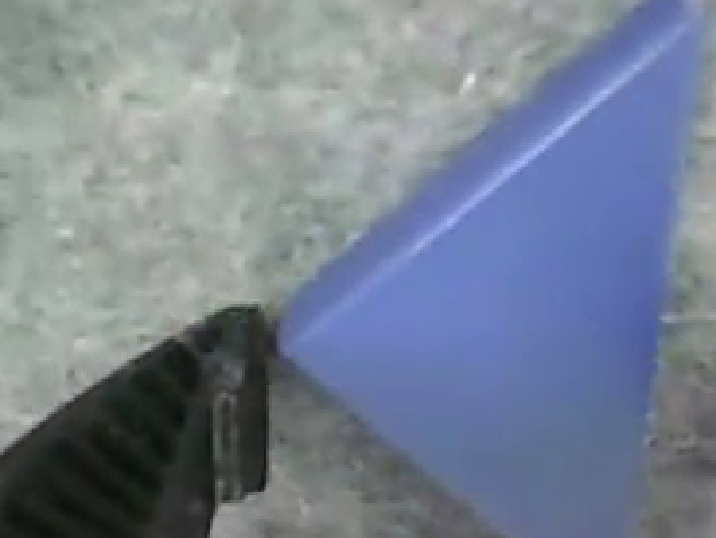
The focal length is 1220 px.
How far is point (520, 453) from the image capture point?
0.13 metres

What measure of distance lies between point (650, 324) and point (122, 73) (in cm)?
5.8

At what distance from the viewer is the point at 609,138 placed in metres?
0.11

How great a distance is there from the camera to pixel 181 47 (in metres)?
0.11

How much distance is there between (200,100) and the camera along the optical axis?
0.371 ft

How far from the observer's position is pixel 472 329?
123 mm

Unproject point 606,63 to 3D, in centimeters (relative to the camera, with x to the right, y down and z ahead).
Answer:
(2.3, -1.9, 11.1)

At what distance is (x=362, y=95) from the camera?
0.11 m

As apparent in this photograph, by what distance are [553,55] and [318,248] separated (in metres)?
0.03

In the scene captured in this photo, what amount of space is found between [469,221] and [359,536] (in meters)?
0.04

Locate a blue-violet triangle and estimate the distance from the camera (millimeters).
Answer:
(528, 297), 122 millimeters

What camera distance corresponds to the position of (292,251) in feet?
0.40

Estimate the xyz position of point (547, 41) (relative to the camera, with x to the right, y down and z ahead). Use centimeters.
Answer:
(1.8, -2.1, 11.2)

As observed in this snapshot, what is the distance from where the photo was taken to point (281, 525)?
14.1 cm

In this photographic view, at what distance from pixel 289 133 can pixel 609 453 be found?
4.9cm
